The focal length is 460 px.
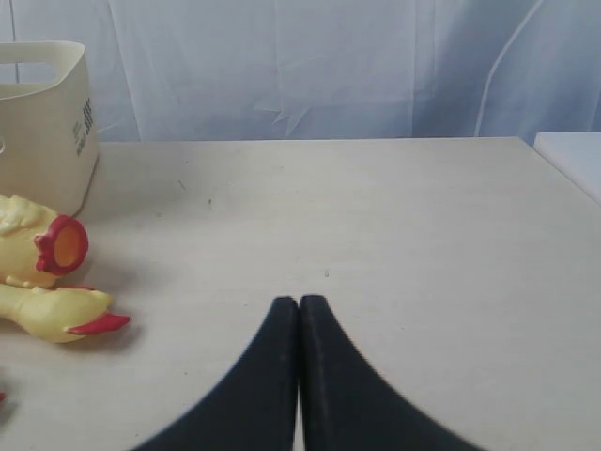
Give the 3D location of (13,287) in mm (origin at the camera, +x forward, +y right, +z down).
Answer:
(356, -217, 62)

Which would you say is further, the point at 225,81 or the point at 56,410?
the point at 225,81

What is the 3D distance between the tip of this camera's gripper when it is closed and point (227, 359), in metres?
0.238

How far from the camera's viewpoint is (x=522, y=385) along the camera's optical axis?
32.2 centimetres

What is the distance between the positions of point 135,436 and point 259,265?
0.178 meters

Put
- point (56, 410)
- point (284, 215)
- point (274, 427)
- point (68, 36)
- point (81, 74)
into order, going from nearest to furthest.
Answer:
point (274, 427), point (56, 410), point (284, 215), point (81, 74), point (68, 36)

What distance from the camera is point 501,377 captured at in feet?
1.077

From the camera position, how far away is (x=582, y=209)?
1.689 ft

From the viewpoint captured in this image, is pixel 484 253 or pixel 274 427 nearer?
pixel 274 427

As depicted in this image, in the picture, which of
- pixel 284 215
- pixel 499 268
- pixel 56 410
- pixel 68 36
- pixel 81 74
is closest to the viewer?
pixel 56 410

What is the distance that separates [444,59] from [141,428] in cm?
67.9

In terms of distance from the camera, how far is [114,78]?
754 mm

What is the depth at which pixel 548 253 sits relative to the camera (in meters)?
0.448

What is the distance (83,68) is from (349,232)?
0.388 meters

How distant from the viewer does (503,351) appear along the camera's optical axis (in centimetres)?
34.7

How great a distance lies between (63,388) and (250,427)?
313 mm

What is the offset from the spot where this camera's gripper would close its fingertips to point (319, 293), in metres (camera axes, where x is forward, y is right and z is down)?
(0.278, 0.017, 0.041)

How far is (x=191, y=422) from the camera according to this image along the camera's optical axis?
0.066 m

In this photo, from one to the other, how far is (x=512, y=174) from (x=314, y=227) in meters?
0.277

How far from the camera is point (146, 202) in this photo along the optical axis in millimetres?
528

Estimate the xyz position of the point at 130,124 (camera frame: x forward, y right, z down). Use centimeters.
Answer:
(79.3, -28.5, -13.9)

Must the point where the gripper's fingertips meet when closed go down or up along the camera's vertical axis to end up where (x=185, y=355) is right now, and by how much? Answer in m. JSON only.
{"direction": "down", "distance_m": 0.076}

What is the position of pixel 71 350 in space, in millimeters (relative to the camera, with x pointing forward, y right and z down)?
(347, -168, 107)

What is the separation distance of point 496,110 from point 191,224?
57.2 cm

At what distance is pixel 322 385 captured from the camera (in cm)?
7.6

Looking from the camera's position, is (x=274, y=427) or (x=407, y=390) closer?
(x=274, y=427)

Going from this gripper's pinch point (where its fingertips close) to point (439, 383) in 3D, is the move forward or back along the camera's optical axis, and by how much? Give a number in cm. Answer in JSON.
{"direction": "forward", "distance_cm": 20.3}
